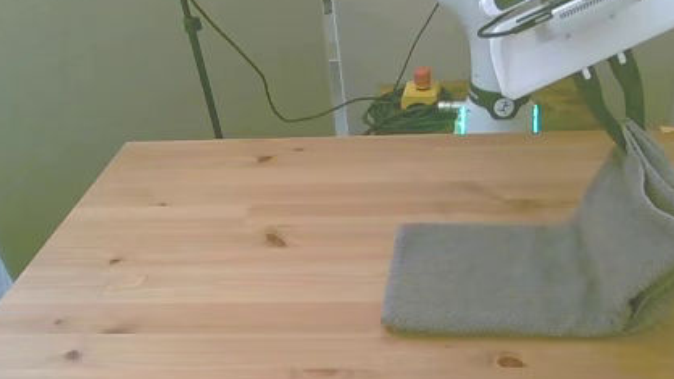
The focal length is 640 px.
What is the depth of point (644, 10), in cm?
59.2
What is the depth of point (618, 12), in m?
0.594
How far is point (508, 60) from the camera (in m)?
0.611
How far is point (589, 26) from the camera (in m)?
0.599
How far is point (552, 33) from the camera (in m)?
0.605
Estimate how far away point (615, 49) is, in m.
0.603
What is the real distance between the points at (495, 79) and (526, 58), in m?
0.035
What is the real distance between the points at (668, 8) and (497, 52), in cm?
16.1
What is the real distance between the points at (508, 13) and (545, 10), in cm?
3.6
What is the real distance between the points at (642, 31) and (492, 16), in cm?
14.2
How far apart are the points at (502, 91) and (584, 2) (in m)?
0.110
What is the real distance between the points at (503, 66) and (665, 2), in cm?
15.8
